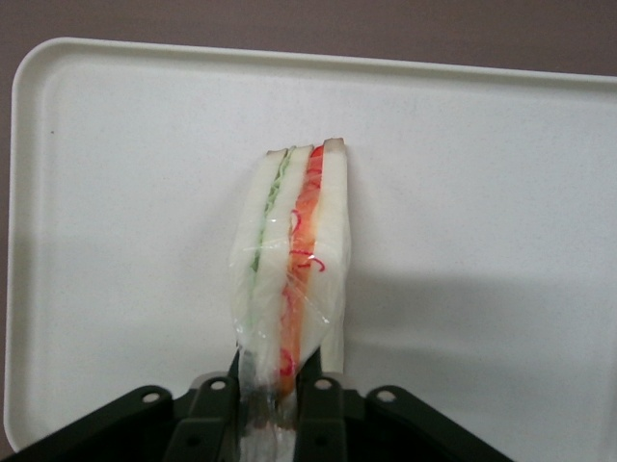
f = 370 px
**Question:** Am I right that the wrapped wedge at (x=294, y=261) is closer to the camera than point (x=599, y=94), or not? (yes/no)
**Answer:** Yes

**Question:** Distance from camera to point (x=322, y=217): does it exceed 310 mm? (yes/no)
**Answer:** No

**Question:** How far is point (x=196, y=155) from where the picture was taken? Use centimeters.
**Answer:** 22.3

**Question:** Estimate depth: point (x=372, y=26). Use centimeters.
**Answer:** 21.0

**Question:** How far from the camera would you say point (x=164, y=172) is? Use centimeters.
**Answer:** 22.5

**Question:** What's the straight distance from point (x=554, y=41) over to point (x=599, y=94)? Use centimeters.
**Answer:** 3.8

